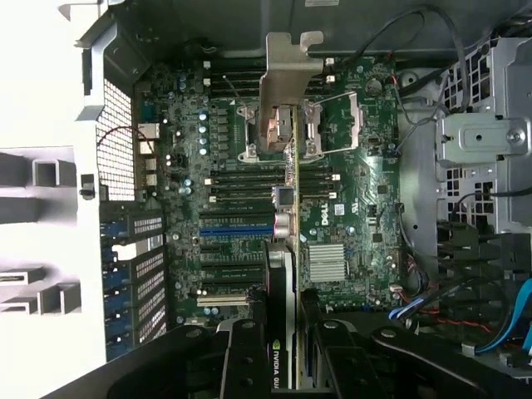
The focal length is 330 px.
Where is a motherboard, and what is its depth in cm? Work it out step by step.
Location: (220, 190)
Edges: (155, 196), (398, 183)
Size in pixels = √((398 - 155)² + (196 - 183)²) = 243 px
Actual size ≈ 29.2 cm
Depth = focal length × actual size / size in pixels = 330 × 29.2 / 243 = 39.7 cm
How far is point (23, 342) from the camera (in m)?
0.411
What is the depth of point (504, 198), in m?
0.321
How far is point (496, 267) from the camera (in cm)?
31.8
